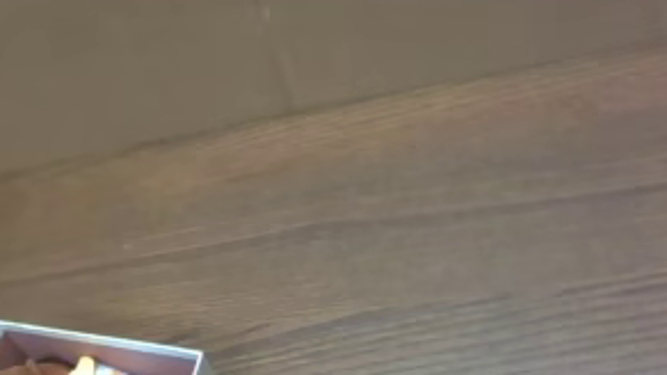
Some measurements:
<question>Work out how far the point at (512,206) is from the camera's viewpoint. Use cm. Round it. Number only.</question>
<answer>66</answer>
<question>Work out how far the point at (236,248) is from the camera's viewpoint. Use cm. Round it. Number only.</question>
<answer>69</answer>
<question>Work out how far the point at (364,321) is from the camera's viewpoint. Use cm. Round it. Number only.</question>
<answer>61</answer>
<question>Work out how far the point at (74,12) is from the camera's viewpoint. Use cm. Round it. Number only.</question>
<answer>68</answer>
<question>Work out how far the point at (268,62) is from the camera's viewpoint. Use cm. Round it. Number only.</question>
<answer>74</answer>
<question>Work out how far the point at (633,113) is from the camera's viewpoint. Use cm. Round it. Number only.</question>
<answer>71</answer>
